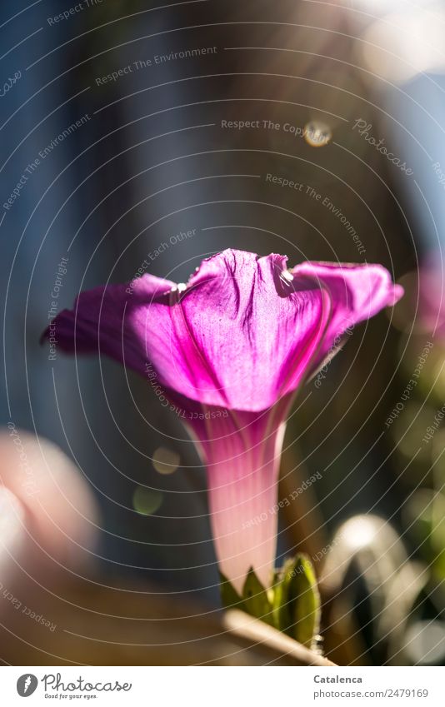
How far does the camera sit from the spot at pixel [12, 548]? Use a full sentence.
Looking through the camera, the spot at pixel [12, 548] is about 6.0 inches away.

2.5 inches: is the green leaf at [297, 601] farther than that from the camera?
Yes

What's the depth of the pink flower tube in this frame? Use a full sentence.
The range from the camera to the pink flower tube is 5.5 inches.

